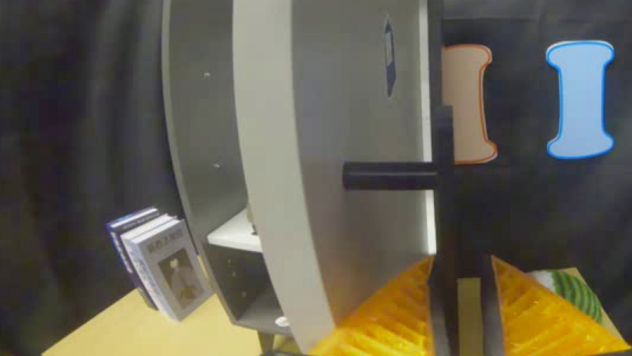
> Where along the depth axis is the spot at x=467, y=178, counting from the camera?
871 mm
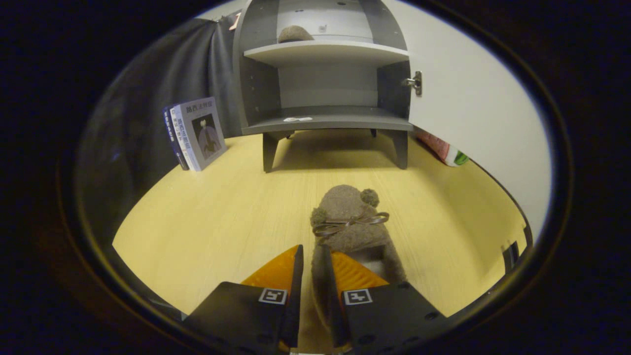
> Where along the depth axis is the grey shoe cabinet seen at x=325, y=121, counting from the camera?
290 mm
